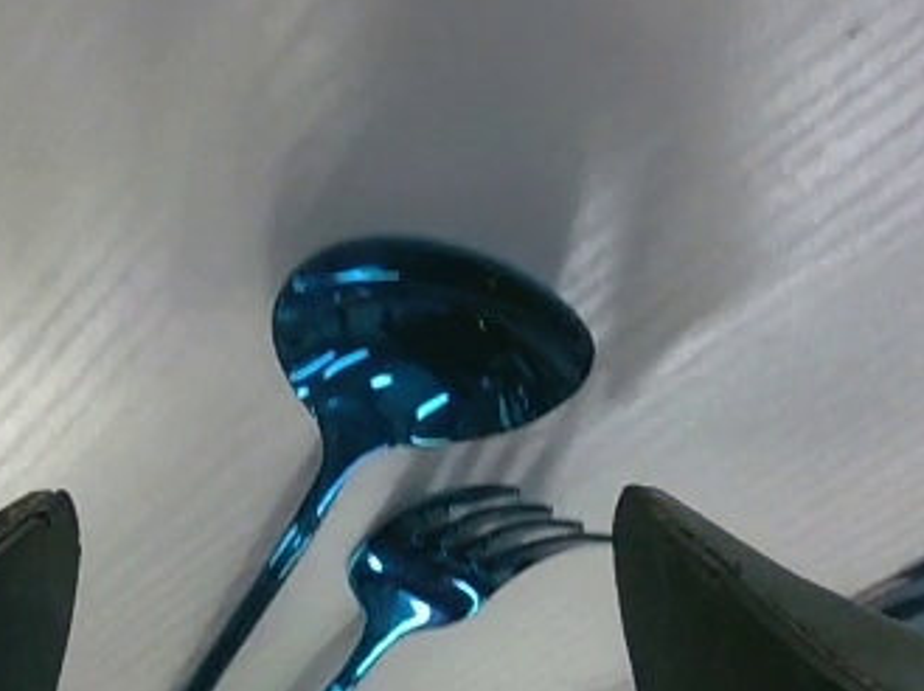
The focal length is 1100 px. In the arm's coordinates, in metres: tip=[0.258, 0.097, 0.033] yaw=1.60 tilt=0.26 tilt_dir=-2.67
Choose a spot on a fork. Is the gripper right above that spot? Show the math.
Fork: at (447, 551)
Where the gripper would land: (355, 440)
Error right in the image ~ 0.014 m
Error up in the image ~ -0.024 m
Image right, in the arm's axes = (cos(yaw), sin(yaw)) = (cos(1.60), sin(1.60)) = (-0.029, 1.000)
Image up, in the arm's axes = (-sin(yaw), cos(yaw)) = (-1.000, -0.029)
Move = error right * image right + error up * image up = 0.014 * (-0.029, 1.000) + (-0.024) * (-1.000, -0.029) = (0.024, 0.015) m
New position = tip + move = (0.258, 0.097) + (0.024, 0.015) = (0.282, 0.112) m
Distance to move = sqrt(0.024**2 + 0.015**2) = 0.028 m
Lined up (within 0.02 m)? 0.028 >= 0.02, so no
